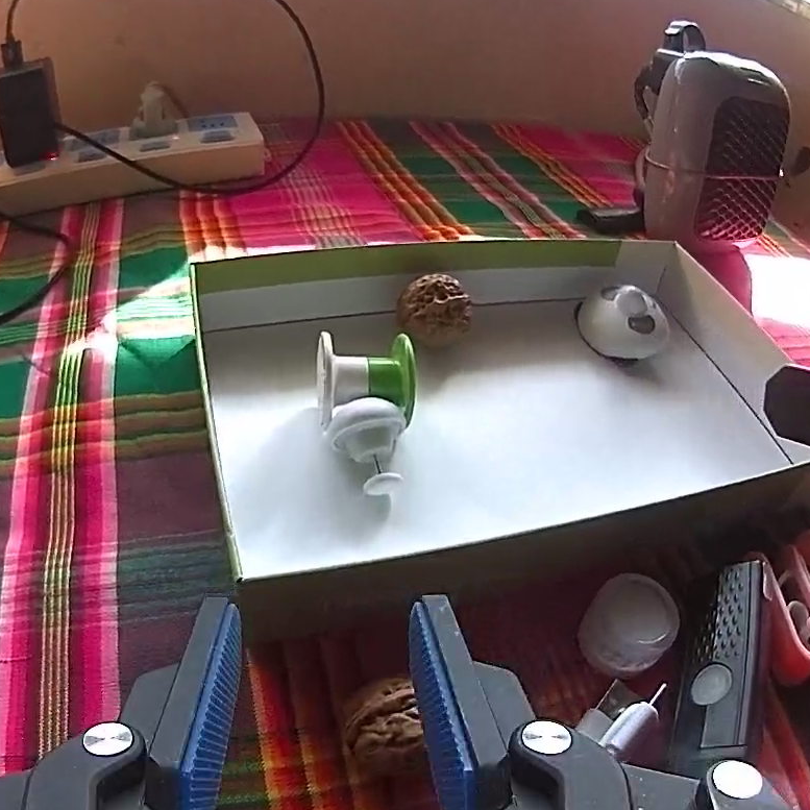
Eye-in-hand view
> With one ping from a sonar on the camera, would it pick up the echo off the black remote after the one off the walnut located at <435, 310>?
No.
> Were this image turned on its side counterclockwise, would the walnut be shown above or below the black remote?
Below.
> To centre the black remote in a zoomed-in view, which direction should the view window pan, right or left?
Right.
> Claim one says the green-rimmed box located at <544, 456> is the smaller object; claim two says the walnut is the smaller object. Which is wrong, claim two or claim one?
Claim one.
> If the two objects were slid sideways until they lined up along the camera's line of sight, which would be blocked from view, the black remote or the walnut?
The walnut.
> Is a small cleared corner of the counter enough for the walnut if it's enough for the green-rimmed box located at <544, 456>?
Yes.
